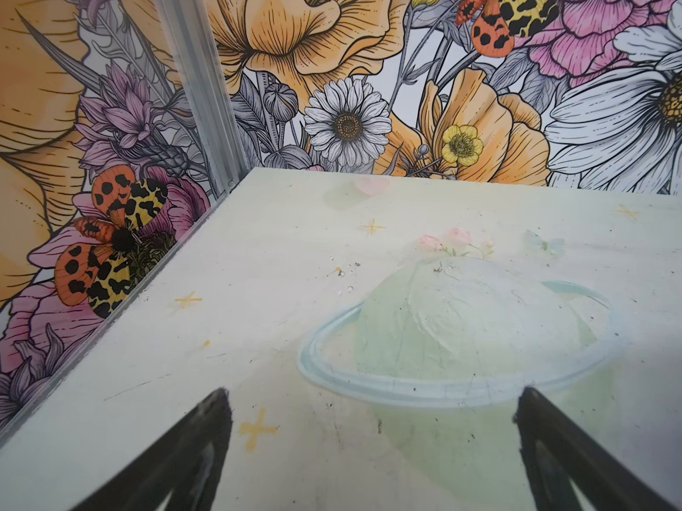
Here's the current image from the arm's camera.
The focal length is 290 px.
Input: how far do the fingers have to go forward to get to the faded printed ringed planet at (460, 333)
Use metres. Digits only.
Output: 0.122
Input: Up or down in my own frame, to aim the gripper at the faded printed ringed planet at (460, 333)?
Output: down
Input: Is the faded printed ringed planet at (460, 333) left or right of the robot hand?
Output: right
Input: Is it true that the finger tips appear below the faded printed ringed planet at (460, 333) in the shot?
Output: yes
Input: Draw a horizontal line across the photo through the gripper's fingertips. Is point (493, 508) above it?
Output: no
